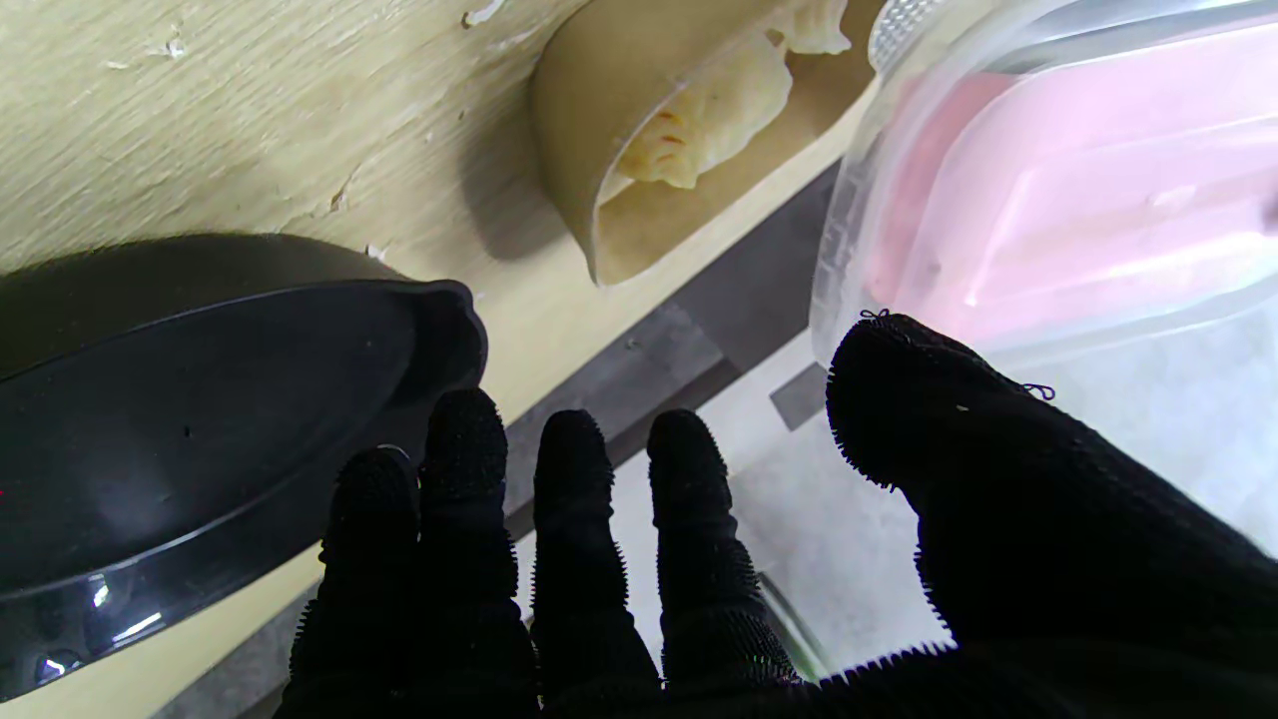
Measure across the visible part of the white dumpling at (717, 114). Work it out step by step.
Real size ≈ 6.6 cm
Edge pixels: (641, 180), (784, 58)
Size in pixels = sqrt((784 - 641)^2 + (180 - 58)^2) = 188 px
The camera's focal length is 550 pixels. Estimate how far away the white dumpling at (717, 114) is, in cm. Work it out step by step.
Depth = focal length * real size / size in pixels = 550 * 6.6 / 188 = 19.3 cm
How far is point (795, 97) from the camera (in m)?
0.272
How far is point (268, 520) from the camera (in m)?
0.273
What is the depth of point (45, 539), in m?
0.188
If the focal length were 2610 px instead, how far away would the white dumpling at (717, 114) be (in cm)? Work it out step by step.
Depth = focal length * real size / size in pixels = 2610 * 6.6 / 188 = 91.6 cm
